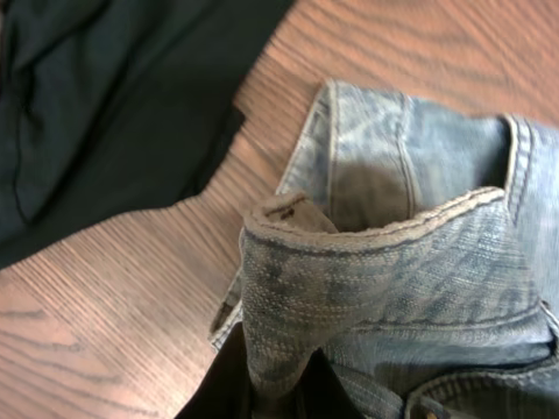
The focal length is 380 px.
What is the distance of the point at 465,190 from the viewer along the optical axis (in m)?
0.213

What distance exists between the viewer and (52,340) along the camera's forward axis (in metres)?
0.230

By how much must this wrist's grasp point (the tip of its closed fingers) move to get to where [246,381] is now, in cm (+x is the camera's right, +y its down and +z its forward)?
(-0.5, -0.3, -2.7)

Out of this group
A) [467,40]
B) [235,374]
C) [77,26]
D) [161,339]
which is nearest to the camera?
[235,374]

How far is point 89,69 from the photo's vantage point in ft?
0.589

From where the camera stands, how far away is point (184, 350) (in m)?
0.228

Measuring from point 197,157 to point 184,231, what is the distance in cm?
4.7

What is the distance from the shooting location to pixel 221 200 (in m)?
0.218

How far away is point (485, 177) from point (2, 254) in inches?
10.59

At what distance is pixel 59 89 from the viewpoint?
179mm

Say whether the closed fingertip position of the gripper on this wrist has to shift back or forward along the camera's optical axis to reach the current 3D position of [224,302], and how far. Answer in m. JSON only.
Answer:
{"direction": "forward", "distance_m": 0.130}

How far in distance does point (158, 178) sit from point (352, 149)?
0.105 meters

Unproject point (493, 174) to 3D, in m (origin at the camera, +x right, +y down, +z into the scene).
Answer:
(0.121, -0.020, 0.214)

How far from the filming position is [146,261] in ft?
0.732

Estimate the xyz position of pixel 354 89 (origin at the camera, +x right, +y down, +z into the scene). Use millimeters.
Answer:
(41, -66, 208)

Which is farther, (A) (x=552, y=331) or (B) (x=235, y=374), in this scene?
(A) (x=552, y=331)

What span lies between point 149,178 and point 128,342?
4.14 inches

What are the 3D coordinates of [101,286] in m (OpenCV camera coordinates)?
(-0.107, 0.047, 0.226)

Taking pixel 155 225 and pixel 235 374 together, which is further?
pixel 155 225

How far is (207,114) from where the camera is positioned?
0.656 ft

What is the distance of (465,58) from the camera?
8.14 inches

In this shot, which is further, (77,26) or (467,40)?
(467,40)

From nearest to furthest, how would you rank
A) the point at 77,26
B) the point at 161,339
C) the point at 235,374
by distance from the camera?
the point at 235,374, the point at 77,26, the point at 161,339

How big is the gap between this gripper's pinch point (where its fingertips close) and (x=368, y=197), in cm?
13.4

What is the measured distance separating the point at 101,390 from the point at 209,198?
0.456 feet

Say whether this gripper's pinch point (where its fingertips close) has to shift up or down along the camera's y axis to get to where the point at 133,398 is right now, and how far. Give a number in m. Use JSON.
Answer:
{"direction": "down", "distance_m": 0.084}

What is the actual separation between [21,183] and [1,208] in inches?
0.64
